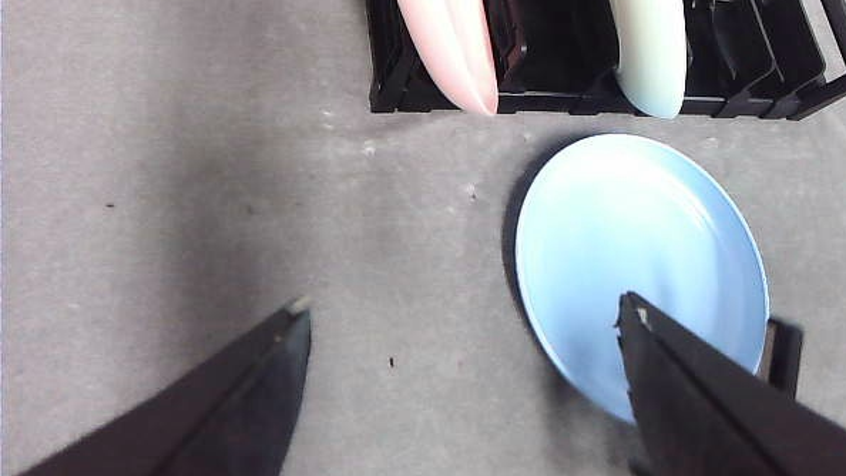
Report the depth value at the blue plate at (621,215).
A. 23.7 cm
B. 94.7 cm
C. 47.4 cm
C. 47.4 cm

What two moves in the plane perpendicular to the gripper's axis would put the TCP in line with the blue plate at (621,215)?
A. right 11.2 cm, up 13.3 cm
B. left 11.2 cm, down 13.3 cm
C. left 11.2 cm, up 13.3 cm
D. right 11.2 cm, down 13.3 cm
D. right 11.2 cm, down 13.3 cm

